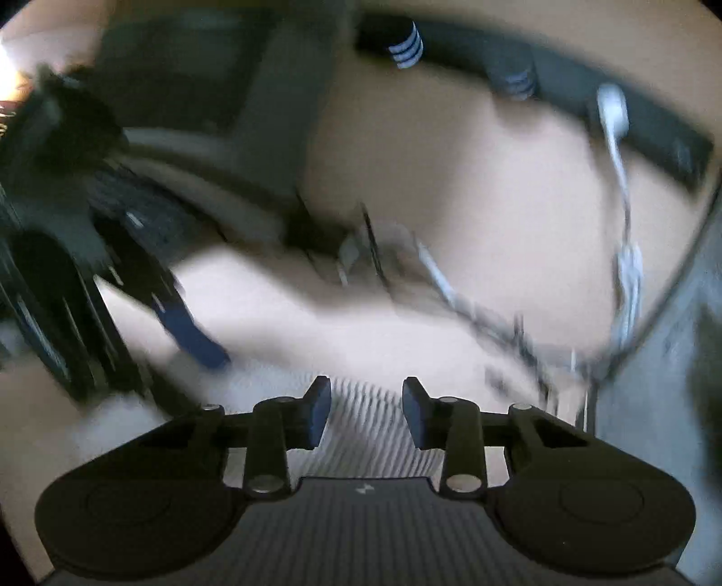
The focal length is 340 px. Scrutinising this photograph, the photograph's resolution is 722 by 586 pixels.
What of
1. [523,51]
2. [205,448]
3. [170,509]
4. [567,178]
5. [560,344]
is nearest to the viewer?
[170,509]

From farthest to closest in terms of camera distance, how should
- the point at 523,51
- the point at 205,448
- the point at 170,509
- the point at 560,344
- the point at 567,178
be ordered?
the point at 560,344 → the point at 567,178 → the point at 523,51 → the point at 205,448 → the point at 170,509

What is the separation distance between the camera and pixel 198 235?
0.438m

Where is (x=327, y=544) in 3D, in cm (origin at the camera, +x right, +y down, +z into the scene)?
(-0.6, 3.6, 4.2)

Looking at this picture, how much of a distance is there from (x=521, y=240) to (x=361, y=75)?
304mm

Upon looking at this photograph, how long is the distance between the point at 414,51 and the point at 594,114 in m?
0.222

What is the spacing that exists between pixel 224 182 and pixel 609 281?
44.4 centimetres

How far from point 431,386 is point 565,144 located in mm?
307

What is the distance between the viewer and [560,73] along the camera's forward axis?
0.243m

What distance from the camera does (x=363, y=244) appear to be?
39.1 cm

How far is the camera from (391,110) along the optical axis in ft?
1.247

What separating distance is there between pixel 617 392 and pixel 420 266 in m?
0.286

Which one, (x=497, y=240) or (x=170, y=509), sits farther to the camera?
(x=497, y=240)

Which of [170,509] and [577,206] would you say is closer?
[170,509]

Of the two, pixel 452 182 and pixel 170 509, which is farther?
pixel 452 182

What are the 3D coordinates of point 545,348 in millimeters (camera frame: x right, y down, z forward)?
(229, 52, 384)

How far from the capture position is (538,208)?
34.2 centimetres

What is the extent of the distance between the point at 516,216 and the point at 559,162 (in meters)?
0.087

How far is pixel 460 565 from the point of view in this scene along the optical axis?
3.7 centimetres

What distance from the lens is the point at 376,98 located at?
1.255 ft

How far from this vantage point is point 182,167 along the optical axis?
324 millimetres

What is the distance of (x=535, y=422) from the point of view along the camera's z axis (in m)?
0.079

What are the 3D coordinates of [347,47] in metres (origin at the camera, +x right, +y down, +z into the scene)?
(-0.027, -0.366, 0.364)
